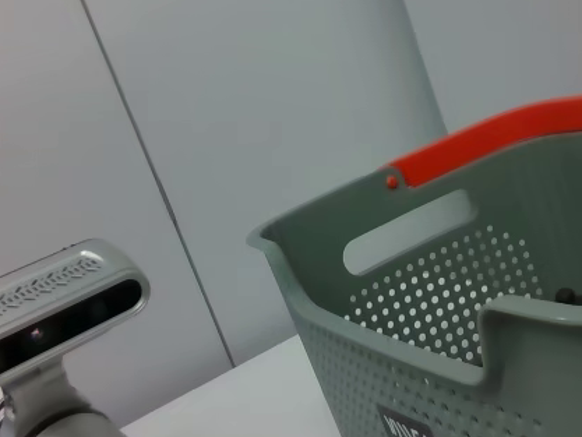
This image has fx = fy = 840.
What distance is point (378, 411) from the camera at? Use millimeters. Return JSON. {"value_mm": 448}
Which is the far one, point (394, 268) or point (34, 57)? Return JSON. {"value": "point (34, 57)"}
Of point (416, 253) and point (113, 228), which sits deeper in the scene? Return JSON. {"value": "point (113, 228)"}
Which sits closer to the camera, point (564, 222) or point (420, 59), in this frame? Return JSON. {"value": "point (564, 222)"}
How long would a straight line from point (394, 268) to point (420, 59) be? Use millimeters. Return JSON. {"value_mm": 434}
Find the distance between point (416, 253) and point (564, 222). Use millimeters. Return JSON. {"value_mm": 115}
